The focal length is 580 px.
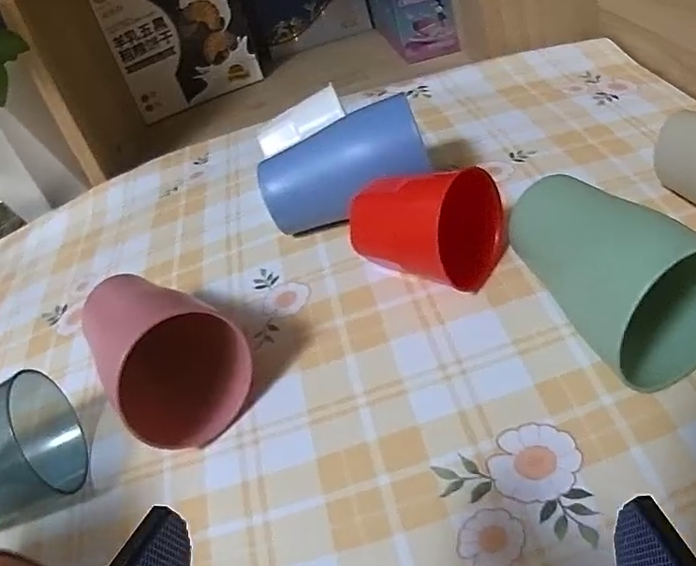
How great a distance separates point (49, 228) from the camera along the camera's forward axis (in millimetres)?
543

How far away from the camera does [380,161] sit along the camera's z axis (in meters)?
0.339

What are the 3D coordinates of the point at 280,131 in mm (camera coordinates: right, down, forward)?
(-50, -112, 415)

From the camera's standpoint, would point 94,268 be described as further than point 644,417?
Yes

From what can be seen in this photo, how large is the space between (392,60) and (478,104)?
0.779ft

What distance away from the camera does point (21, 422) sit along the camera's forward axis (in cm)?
25.5

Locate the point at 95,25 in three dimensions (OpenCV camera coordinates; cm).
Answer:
(-31.9, -33.0, 62.8)

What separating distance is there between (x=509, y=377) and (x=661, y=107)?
0.305 meters

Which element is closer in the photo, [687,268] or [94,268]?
[687,268]

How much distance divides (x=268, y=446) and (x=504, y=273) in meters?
0.156

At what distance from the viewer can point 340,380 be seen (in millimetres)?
285

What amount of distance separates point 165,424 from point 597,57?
0.498 metres

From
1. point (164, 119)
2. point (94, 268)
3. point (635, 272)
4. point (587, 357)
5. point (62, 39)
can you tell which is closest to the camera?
point (635, 272)

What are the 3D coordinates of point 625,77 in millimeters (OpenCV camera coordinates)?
(246, -196, 464)

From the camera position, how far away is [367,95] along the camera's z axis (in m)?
0.549

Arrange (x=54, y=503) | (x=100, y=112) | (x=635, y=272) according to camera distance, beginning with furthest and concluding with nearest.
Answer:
1. (x=100, y=112)
2. (x=54, y=503)
3. (x=635, y=272)

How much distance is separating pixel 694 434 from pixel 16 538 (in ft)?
1.147

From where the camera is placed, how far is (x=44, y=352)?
0.382m

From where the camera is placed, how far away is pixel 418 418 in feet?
0.839

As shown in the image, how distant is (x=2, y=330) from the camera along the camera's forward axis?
1.403 ft

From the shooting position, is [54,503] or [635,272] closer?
[635,272]

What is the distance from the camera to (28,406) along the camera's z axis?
0.264 metres

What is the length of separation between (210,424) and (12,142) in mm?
434
